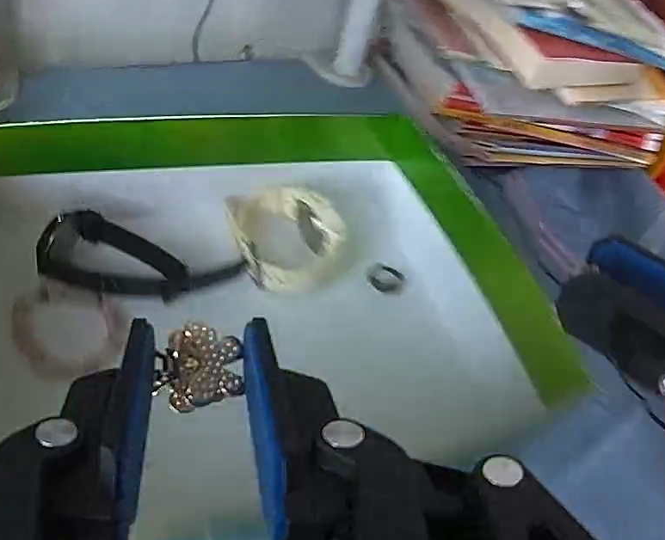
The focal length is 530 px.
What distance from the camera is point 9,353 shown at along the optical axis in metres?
0.214

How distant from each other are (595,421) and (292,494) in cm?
29.1

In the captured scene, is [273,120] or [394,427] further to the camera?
[273,120]

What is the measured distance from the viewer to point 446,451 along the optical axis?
0.255 m

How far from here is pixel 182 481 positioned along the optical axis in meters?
0.211

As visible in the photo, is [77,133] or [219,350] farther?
[77,133]

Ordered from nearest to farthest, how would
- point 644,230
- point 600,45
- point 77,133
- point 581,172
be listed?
1. point 77,133
2. point 600,45
3. point 644,230
4. point 581,172

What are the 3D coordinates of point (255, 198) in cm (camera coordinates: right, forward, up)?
(-4.5, 30.6, 4.2)

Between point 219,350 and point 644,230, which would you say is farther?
point 644,230

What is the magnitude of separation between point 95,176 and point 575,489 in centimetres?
32.5

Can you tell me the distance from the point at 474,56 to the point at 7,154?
1.089 feet

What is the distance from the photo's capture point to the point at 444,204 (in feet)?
1.004

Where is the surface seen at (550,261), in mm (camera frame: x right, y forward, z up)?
(170, 386, 2)

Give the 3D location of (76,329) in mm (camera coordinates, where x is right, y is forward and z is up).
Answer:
(-124, 238, -32)

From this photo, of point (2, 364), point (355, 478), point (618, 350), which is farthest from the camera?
point (2, 364)

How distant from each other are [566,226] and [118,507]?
1.399 ft

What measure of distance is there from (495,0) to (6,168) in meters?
0.338

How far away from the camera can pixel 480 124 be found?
0.438 metres

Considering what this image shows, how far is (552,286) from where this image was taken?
37.0 centimetres

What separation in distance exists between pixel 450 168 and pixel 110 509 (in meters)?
0.268

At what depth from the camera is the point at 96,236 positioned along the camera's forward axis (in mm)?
255

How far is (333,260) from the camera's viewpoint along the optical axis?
0.944 ft

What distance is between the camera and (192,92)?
431mm
